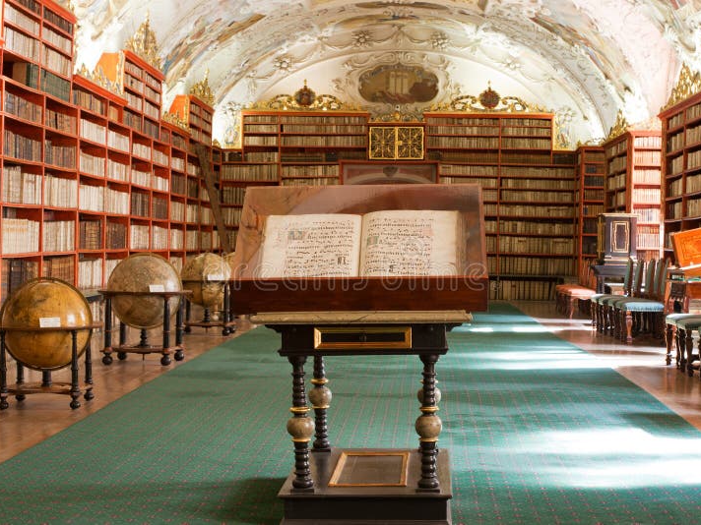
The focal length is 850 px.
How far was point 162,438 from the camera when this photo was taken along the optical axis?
599 centimetres

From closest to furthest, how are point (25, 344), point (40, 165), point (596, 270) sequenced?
point (25, 344)
point (40, 165)
point (596, 270)

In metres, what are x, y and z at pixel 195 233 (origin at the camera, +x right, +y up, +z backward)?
(-3.65, 0.68, -19.91)

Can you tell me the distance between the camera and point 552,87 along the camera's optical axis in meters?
22.1

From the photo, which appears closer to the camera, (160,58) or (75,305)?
(75,305)

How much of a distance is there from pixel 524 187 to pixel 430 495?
18968 millimetres

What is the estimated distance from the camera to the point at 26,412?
6.93m

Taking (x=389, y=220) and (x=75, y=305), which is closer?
(x=389, y=220)

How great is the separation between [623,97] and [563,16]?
245cm

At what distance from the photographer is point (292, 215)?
423 centimetres

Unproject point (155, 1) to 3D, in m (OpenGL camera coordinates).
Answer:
(-3.52, 4.71, -15.25)

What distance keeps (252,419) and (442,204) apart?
3179 mm

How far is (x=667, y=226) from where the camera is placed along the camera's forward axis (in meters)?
15.4

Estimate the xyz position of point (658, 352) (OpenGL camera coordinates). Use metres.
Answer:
(4.05, -1.19, -11.13)

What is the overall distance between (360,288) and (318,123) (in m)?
18.8

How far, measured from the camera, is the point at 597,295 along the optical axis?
45.5 feet

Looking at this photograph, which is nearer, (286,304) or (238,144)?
(286,304)

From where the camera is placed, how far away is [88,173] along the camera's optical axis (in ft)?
42.3

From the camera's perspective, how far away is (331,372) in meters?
9.31

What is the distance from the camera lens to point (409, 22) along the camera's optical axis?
20.4 metres

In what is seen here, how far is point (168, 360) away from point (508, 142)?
1457 cm

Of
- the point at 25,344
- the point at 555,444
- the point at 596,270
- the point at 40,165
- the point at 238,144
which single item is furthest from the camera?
the point at 238,144

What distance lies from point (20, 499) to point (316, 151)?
60.0 feet
